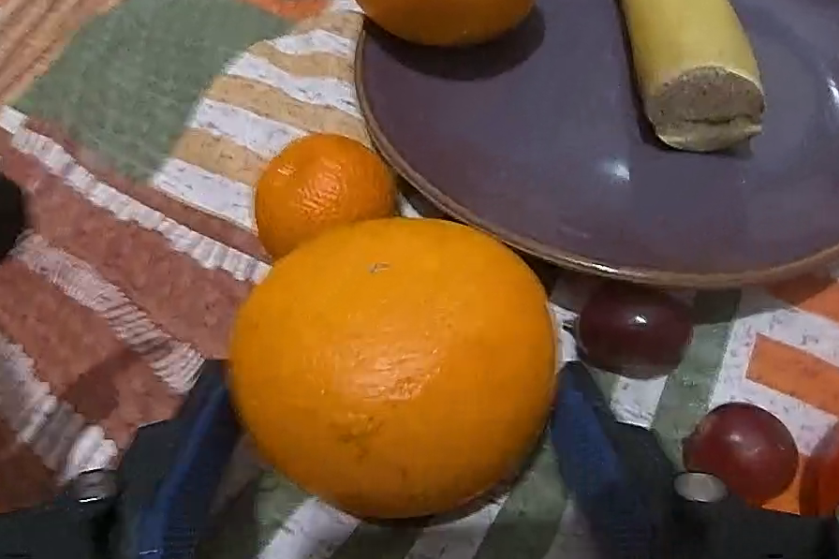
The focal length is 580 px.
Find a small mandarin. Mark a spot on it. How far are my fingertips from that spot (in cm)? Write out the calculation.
Where the fingertips would meet: at (396, 390), depth: about 12.9 cm
Small mandarin: at (324, 192), depth: about 13.5 cm
Ahead = object depth - fingertip depth = 13.5 - 12.9 = 0.6 cm
Right of the fingertips: about -1.7 cm
Down from the fingertips: about -4.6 cm
Total distance = sqrt(ahead^2 + right^2 + down^2) = sqrt(0.6^2 + (-1.7)^2 + (-4.6)^2) = 4.9 cm
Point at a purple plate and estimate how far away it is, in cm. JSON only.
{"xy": [766, 192], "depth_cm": 13.7}
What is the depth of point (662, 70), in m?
0.14
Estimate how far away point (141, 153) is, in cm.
19.4
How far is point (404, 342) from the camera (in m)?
0.09
